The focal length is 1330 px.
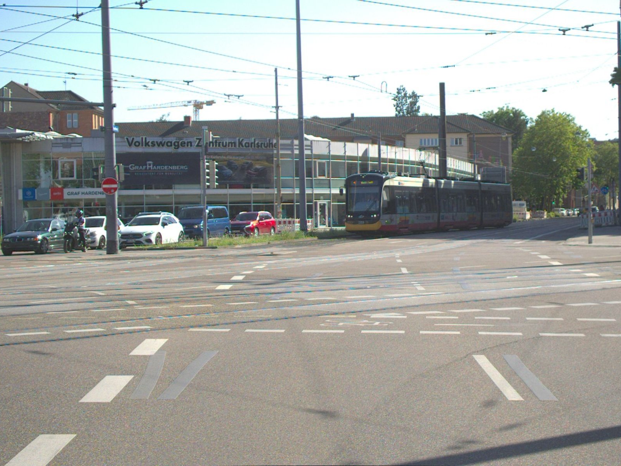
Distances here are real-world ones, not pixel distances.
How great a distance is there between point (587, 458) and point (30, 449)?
11.9 feet

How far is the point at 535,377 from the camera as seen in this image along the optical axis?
12.4 metres

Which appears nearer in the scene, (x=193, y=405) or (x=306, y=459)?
(x=306, y=459)

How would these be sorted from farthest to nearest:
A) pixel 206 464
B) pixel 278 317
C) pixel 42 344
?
pixel 278 317 → pixel 42 344 → pixel 206 464

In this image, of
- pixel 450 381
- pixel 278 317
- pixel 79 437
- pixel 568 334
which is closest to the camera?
pixel 79 437

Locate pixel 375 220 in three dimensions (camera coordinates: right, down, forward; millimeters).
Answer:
(3445, -637, 70648)

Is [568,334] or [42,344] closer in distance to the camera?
[42,344]

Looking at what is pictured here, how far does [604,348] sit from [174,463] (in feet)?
24.4

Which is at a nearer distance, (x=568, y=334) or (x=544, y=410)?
(x=544, y=410)

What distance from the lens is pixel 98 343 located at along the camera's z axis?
15.0 metres

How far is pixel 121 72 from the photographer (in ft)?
156

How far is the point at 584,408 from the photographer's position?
10586 millimetres

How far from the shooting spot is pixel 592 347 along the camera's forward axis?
1476 cm

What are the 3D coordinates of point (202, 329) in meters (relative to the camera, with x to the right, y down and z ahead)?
(-1.33, 1.19, 16.51)

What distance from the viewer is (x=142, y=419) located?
32.9ft

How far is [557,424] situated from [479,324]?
24.4 ft

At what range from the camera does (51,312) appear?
19760mm

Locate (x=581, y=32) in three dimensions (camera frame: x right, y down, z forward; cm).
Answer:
(624, -459, 3053)

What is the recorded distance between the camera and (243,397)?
11.1 metres

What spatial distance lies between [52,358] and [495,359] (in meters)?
4.53

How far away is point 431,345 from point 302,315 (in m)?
3.79

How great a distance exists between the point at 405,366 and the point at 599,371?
6.10ft

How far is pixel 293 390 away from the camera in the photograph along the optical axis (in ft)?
37.5
